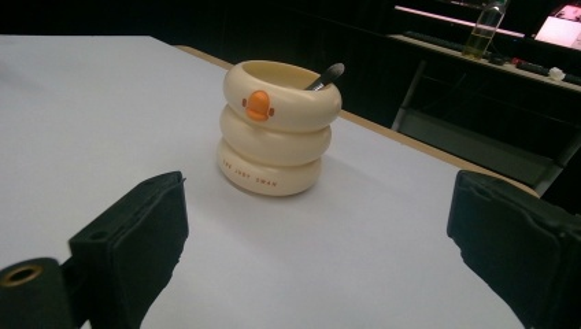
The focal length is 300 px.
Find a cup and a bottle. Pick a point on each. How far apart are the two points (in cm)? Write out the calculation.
Cup: pixel (277, 117), depth ≈ 22.1 cm
Bottle: pixel (491, 17), depth ≈ 111.8 cm
Offset in the image plane ≈ 93.1 cm
Depth offset = 111.8 - 22.1 = 89.7 cm
Distance = √(offset in the image plane² + depth offset²) = √(93.1² + 89.7²) = 129.3 cm
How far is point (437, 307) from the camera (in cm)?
20.4
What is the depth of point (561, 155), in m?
1.389
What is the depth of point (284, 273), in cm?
20.2
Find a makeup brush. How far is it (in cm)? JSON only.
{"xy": [333, 71], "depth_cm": 25.9}
